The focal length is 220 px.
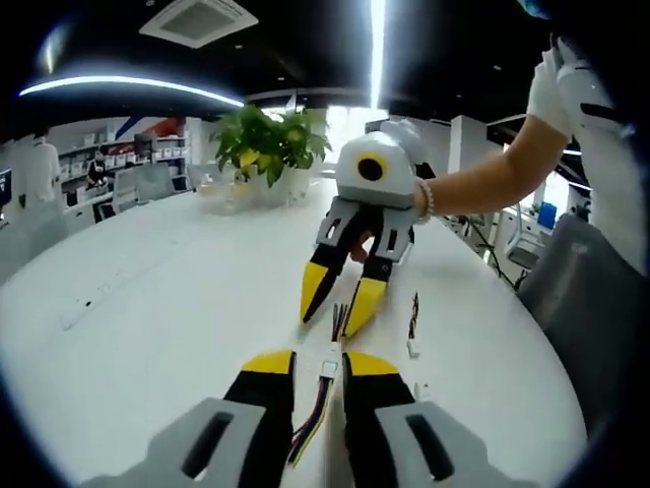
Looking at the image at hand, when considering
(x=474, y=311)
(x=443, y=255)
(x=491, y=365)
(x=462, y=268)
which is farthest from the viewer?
(x=443, y=255)

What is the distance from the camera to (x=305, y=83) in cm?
367.1

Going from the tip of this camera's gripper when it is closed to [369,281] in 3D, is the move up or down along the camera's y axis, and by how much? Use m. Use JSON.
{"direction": "up", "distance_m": 0.028}

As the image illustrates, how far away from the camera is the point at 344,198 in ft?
0.713

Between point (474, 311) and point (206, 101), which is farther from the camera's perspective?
point (206, 101)

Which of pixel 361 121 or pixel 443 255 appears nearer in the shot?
pixel 443 255

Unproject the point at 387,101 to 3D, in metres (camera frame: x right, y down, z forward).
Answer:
(1.538, -3.590, 3.985)

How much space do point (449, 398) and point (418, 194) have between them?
8.49 inches

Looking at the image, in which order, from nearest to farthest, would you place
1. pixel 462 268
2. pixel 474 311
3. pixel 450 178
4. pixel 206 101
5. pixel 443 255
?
pixel 474 311, pixel 450 178, pixel 462 268, pixel 443 255, pixel 206 101

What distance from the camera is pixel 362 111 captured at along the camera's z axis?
455.1 centimetres

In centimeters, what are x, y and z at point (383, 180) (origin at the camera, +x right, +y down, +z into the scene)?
(5.4, -6.4, 17.7)

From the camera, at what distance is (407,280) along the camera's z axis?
27.3 cm

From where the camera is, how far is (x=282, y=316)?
0.196 m

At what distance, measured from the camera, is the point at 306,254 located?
326 millimetres

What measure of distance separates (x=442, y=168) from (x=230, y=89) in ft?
18.264

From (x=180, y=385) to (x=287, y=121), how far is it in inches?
24.59

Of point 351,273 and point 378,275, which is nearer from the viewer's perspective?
point 378,275

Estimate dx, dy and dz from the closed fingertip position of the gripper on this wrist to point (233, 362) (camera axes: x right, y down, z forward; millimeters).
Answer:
(-66, 34, 15)

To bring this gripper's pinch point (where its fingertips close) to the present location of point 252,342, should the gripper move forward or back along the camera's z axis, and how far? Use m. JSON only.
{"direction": "forward", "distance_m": 0.038}

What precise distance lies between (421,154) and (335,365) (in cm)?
20.1

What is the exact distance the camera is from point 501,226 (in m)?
2.214

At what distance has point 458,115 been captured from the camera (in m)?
3.517

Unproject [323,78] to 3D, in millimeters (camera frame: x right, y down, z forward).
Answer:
(19, -3644, 3406)

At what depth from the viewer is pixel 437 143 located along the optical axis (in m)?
4.379

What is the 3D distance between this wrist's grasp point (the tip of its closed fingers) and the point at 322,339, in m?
0.054

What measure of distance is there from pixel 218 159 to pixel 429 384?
711 mm

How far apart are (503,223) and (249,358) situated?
10.738ft
